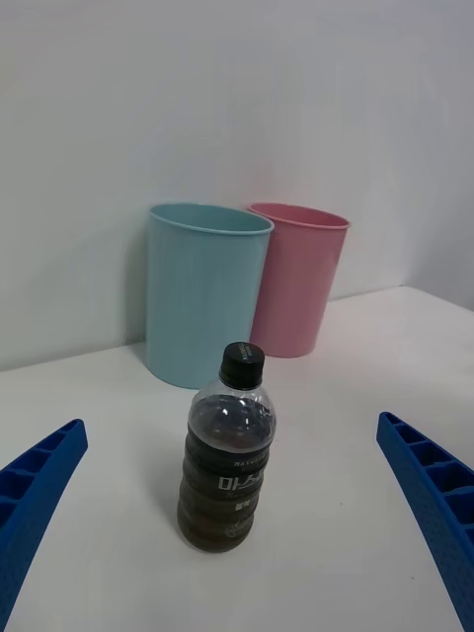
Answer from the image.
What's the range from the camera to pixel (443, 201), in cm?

100.5 cm or so.

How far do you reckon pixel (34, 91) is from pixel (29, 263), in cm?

Roughly 19.3 cm in a straight line.

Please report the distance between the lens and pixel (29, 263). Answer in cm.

Its depth is about 48.3 cm.

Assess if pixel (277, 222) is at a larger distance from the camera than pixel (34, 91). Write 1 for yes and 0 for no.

1

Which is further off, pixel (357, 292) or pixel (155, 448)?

Pixel (357, 292) is farther.

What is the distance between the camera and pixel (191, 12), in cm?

Depth: 46.7 cm.

